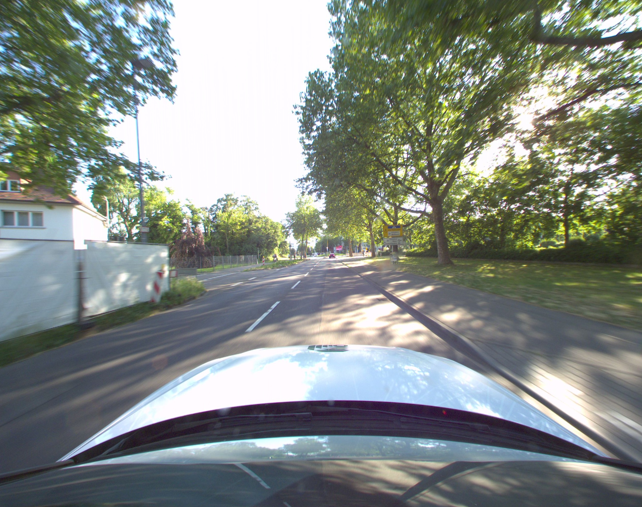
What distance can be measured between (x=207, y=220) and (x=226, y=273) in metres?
44.6

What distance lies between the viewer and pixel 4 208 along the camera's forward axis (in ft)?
70.5

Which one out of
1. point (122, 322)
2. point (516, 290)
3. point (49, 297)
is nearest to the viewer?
point (49, 297)

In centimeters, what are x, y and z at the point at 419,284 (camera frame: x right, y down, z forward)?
(420, 128, 1041)

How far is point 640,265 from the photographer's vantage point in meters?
12.4

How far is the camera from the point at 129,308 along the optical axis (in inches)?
270

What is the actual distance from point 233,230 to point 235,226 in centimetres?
601

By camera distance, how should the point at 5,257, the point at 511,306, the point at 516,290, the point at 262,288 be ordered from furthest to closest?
the point at 262,288
the point at 516,290
the point at 511,306
the point at 5,257

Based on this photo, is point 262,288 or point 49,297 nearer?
point 49,297

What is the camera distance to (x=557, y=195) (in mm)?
21923

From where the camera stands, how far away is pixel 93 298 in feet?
19.4

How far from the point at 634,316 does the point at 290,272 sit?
18.7m

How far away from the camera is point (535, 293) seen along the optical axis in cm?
689

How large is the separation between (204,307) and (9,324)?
369 cm

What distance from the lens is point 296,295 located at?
8.73m

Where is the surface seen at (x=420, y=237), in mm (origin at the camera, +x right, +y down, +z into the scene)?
(17987, -2908, 44064)

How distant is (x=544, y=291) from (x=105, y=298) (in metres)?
11.9

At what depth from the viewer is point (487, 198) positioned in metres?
27.5

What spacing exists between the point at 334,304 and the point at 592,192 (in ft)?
76.4

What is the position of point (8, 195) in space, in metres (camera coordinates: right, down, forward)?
(-27.22, -4.98, 21.71)

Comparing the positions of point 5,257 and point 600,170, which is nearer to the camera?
point 5,257

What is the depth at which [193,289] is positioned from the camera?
33.5 ft
